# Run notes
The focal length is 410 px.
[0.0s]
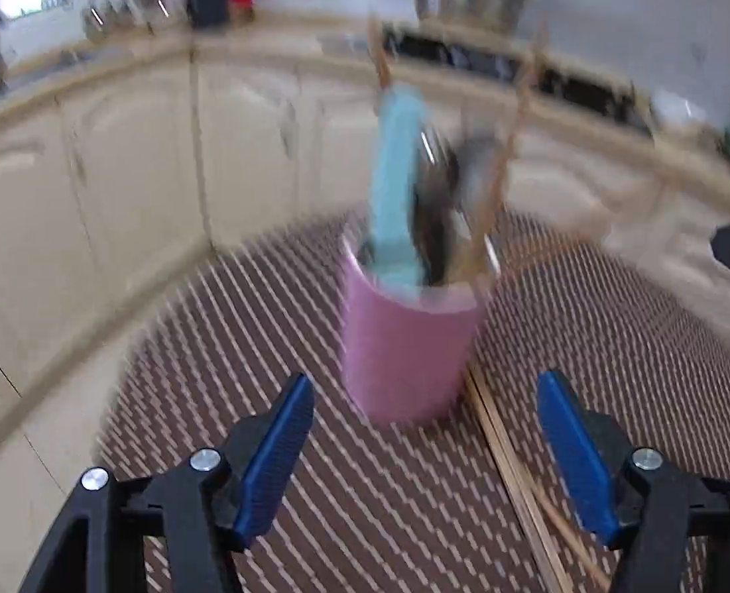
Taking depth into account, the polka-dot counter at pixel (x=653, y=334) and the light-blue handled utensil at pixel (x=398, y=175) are 11.7 inches apart.
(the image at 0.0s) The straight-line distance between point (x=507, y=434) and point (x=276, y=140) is 36.0 inches.
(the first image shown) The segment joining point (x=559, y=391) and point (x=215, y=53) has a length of 44.3 inches.
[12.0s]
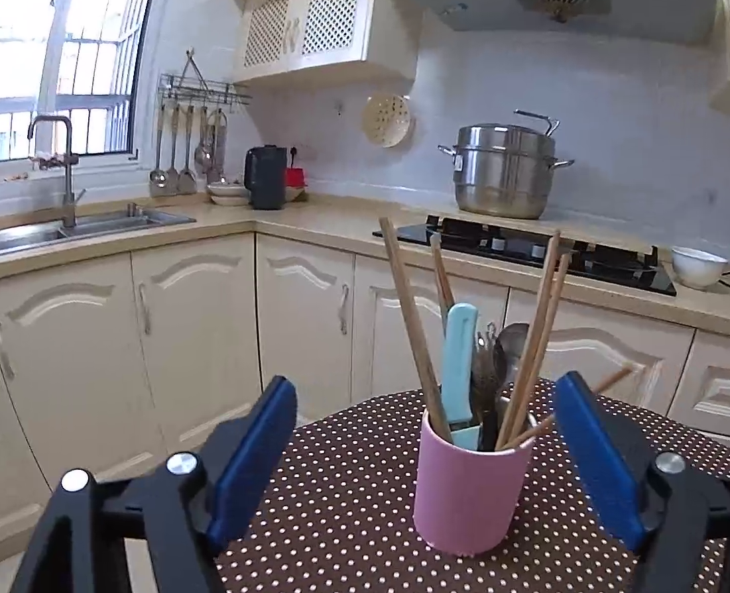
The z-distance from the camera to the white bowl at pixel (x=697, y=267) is 26.6 inches.
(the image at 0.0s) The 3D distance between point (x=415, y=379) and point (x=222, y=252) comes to 50.0 inches.
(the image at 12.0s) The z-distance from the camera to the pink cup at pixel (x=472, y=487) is 9.3 inches.
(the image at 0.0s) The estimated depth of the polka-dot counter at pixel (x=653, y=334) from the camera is 12.7 inches.
